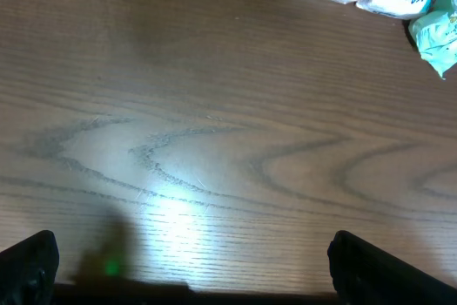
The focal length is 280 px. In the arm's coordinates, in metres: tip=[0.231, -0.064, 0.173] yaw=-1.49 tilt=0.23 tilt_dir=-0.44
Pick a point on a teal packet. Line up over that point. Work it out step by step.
Teal packet: pixel (439, 29)
Going straight down, the gripper lands at: (167, 136)
Error right in the image ≈ 0.238 m
Error up in the image ≈ 0.098 m
Image right, in the arm's axes = (cos(yaw), sin(yaw)) = (cos(-1.49), sin(-1.49)) = (0.081, -0.997)
Image up, in the arm's axes = (-sin(yaw), cos(yaw)) = (0.997, 0.081)
Move = error right × image right + error up × image up = 0.238 × (0.081, -0.997) + 0.098 × (0.997, 0.081) = (0.117, -0.229) m
Target = tip + move = (0.231, -0.064) + (0.117, -0.229) = (0.348, -0.293) m
Length of the move = √(0.117² + (-0.229)²) = 0.257 m
Lined up to begin with (within 0.02 m)? 0.257 ≥ 0.02, so no
